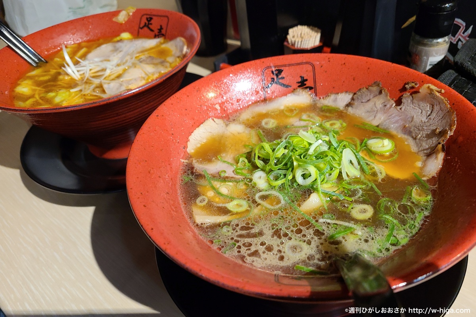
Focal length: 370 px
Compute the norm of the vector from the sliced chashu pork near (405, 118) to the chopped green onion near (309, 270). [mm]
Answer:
151 mm.
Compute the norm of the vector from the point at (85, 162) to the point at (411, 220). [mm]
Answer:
265 mm.
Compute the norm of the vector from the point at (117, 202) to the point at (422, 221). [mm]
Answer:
229 mm.
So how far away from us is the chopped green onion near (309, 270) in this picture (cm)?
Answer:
20 cm.
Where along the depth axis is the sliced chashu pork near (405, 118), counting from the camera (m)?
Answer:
0.28 m.
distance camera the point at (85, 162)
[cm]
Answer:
33 cm.
